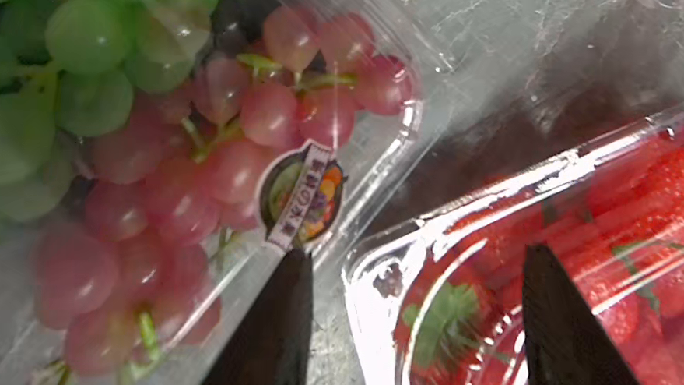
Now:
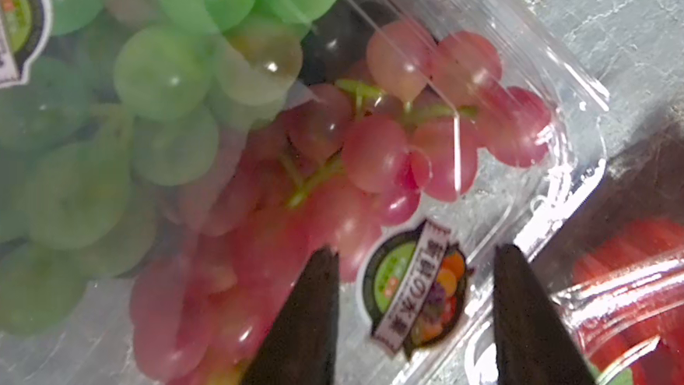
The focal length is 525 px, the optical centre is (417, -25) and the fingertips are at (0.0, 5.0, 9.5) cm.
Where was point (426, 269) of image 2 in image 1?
[311, 182]
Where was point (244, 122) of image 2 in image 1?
[156, 84]
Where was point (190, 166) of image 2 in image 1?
[107, 120]
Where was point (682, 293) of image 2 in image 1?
[504, 207]
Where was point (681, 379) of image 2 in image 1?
[502, 263]
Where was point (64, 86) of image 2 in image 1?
out of view
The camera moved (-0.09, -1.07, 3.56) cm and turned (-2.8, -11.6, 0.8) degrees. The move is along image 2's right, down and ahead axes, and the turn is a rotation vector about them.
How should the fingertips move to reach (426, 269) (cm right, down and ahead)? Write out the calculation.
In image 1: (311, 182)
Lens distortion: small
Without the rotation = (311, 182) rotated by (2.8, 11.6, -0.8) degrees = (422, 150)
Parallax in y = 150 - 269 = -119 px
Pixels from centre = 150 - (-25) = 175 px
Depth = (focal length · move down - pixels from centre · move ahead) / parallax = (525 · (-1.07) - 175 · 3.56) / (-119) = (-561.75 - 623) / (-119) = -1184.75 / (-119) = 10.0 cm
Right of the camera ≈ 0.2 cm
Down from the camera ≈ 5.2 cm
From the fingertips = (right, down, depth) - fingertips = (0.2, 5.2, 10.0) - (0.0, 5.0, 9.5) = (0.2, 0.2, 0.5) cm
Between the fingers? yes
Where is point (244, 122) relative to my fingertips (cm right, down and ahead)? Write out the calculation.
In image 1: (156, 84)
Lens distortion: small
Without the rotation = (156, 84) rotated by (2.8, 11.6, -0.8) degrees = (281, 53)
Parallax in y = 53 - 122 = -69 px
Pixels from centre = 53 - (-25) = 78 px
Depth = (focal length · move down - pixels from centre · move ahead) / parallax = (525 · (-1.07) - 78 · 3.56) / (-69) = (-561.75 - 277.68) / (-69) = -839.43 / (-69) = 12.2 cm
Right of the camera ≈ -4.0 cm
Down from the camera ≈ 3.2 cm
From the fingertips = (right, down, depth) - fingertips = (-4.0, 3.2, 12.2) - (0.0, 5.0, 9.5) = (-4.0, -1.8, 2.7) cm
Between the fingers? no
